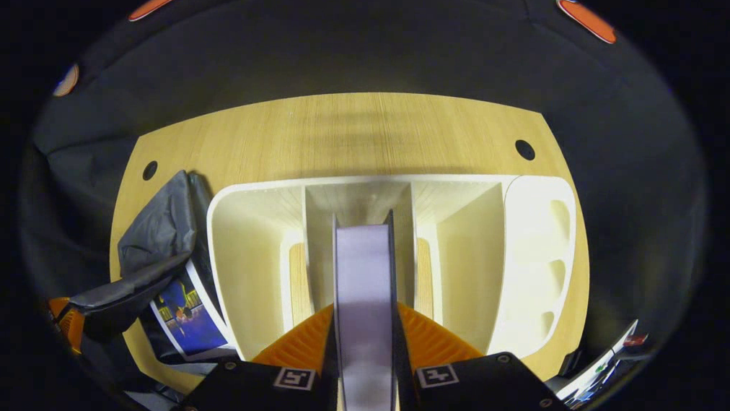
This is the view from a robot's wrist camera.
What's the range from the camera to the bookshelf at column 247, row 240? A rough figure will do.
About 223 mm.
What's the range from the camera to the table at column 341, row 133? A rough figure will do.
About 380 mm.
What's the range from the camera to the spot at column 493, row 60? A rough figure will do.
About 269 mm.
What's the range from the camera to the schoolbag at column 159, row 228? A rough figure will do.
About 272 mm.
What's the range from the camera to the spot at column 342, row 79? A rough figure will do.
About 365 mm.
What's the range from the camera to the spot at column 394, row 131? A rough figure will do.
About 383 mm.
